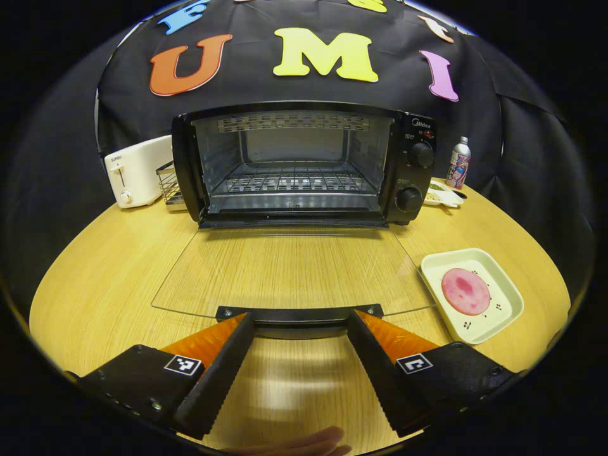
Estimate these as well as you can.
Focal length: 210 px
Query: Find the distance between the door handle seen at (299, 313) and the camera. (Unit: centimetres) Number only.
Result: 14.7
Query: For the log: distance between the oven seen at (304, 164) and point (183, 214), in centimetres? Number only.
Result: 26.5
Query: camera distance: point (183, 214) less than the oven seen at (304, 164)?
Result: Yes
